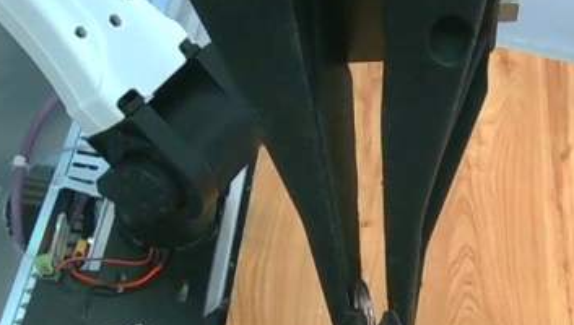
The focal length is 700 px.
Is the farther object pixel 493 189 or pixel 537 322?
pixel 493 189

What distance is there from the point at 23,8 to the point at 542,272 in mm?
385

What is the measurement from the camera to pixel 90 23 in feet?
1.219

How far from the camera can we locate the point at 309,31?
12.8 cm

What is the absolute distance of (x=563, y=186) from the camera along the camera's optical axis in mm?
563

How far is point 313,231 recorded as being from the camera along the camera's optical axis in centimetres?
14.7

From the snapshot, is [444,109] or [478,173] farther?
[478,173]

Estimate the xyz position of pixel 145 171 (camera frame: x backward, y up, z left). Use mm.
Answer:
(-380, -6, 71)

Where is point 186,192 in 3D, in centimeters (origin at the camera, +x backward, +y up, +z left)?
(-38.6, -1.7, 5.2)

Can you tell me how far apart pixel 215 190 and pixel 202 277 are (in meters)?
0.109

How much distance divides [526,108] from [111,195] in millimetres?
371

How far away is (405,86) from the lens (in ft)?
0.414

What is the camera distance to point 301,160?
13.8 cm

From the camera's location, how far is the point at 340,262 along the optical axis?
14.9 centimetres

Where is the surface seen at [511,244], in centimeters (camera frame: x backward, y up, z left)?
(-52.4, -6.3, -17.5)

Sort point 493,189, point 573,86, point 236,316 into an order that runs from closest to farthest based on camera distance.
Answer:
point 236,316 < point 493,189 < point 573,86

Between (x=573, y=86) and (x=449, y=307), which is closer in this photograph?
(x=449, y=307)

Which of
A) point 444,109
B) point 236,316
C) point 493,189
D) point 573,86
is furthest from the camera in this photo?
point 573,86

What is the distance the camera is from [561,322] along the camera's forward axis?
490 millimetres

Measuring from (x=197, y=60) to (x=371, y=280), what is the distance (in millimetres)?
200

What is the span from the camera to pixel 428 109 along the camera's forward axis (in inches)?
5.03

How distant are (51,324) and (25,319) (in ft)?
0.052

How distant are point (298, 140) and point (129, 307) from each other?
0.355 m
